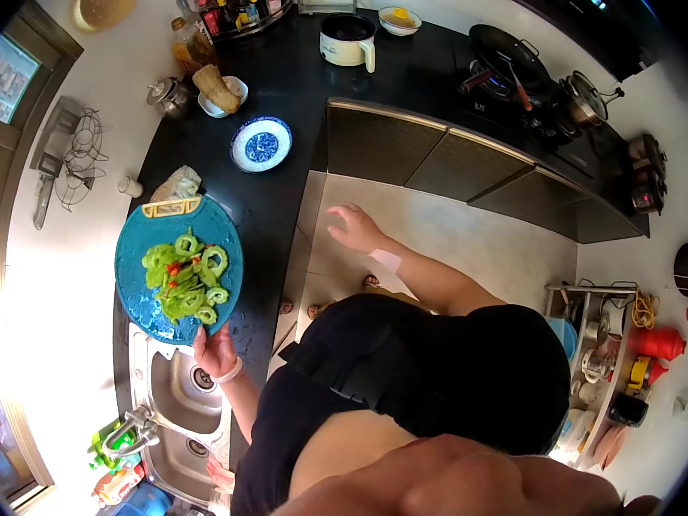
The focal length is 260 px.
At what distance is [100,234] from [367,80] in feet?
3.20

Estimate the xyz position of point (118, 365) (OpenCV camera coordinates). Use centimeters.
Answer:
(-74.0, 35.3, 57.6)

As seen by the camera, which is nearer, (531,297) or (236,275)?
(236,275)

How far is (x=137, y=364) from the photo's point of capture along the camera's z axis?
0.59m

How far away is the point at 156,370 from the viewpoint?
0.69 metres

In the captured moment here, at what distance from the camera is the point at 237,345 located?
61.4cm

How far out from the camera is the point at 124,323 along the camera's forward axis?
598 millimetres

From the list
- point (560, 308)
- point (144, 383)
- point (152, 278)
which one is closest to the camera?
point (152, 278)

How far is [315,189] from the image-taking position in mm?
1347

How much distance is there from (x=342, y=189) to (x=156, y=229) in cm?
107.0

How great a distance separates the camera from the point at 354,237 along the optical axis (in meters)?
0.49

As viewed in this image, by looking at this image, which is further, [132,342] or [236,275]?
[132,342]

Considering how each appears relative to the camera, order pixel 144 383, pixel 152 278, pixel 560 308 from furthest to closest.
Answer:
pixel 560 308
pixel 144 383
pixel 152 278

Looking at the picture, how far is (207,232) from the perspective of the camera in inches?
16.04

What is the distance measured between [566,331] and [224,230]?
1.67 meters

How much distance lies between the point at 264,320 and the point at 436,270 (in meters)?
0.43

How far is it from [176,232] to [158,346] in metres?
0.43

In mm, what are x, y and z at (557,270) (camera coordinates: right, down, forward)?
(1433, 73, 1340)

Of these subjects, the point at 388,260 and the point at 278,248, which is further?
the point at 278,248

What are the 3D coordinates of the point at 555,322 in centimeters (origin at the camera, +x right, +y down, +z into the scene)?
(125.8, 37.2, 115.4)

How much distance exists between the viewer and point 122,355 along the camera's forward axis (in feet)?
1.91

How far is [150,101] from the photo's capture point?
1.802ft

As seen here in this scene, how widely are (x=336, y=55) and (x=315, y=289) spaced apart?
103.8cm
